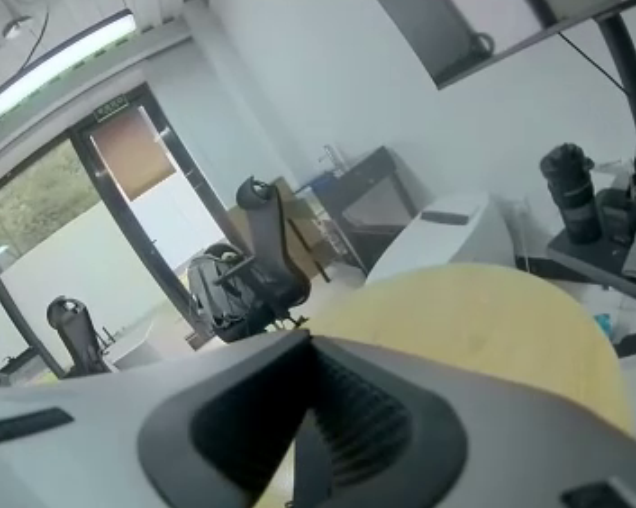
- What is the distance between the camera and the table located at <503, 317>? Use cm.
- Seen from the camera, the table located at <503, 317> lies at a depth of 31.6 cm.
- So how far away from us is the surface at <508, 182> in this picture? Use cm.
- Measured from the camera, the surface at <508, 182> is 84.9 cm away.
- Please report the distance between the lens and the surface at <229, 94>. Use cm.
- The range from the camera to the surface at <229, 94> is 193.8 cm.
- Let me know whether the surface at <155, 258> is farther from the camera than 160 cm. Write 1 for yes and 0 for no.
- 1
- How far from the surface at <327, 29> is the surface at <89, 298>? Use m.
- The estimated distance from the surface at <327, 29> to the surface at <89, 298> is 2.831 m.
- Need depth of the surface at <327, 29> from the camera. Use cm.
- The surface at <327, 29> lies at roughly 95.6 cm from the camera.
